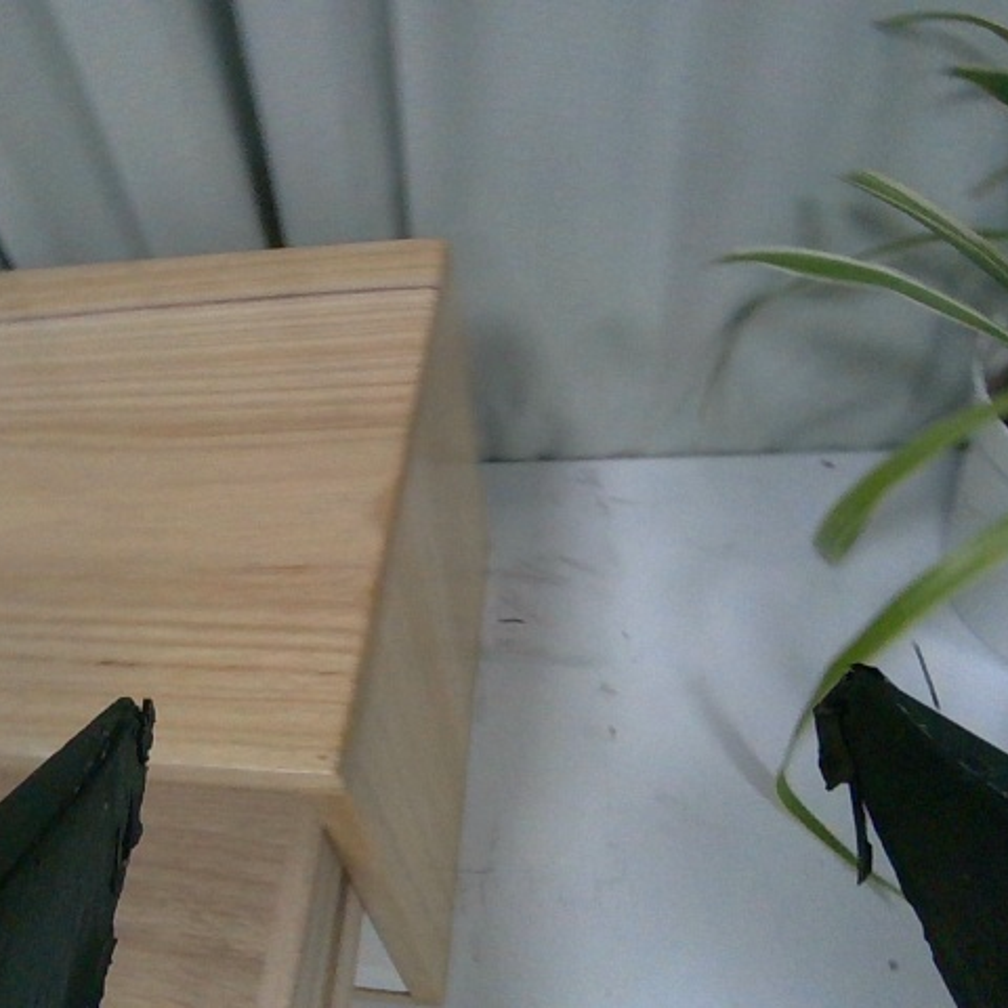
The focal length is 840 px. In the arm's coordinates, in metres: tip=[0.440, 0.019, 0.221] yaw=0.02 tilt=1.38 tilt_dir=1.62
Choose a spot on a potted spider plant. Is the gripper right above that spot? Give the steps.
Potted spider plant: pixel (1000, 526)
Where the gripper would land: (496, 985)
Gap right in the picture ≈ 0.207 m
Gap up in the picture ≈ 0.179 m
Picture right, in the arm's axes = (cos(yaw), sin(yaw)) = (cos(0.02), sin(0.02)) = (1.000, 0.020)
Picture up, in the arm's axes = (-sin(yaw), cos(yaw)) = (-0.020, 1.000)
Move = gap right * picture right + gap up * picture up = 0.207 * (1.000, 0.020) + 0.179 * (-0.020, 1.000) = (0.203, 0.183) m
Goal = tip + move = (0.440, 0.019) + (0.203, 0.183) = (0.643, 0.202) m
Length of the move = sqrt(0.203^2 + 0.183^2) = 0.273 m
Lined up (within 0.02 m)? 0.273 >= 0.02, so no
